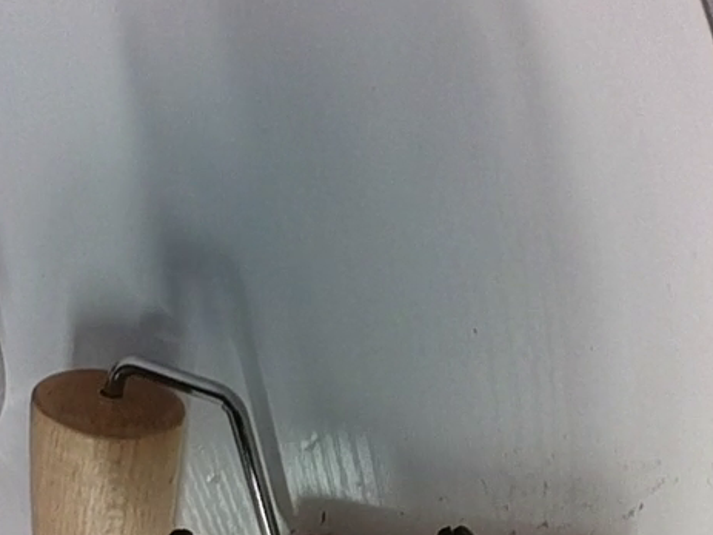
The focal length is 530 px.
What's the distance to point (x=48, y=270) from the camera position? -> Looks like 0.137 meters.
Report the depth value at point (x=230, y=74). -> I'd estimate 0.131 meters.
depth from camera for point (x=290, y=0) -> It's about 0.129 meters away.
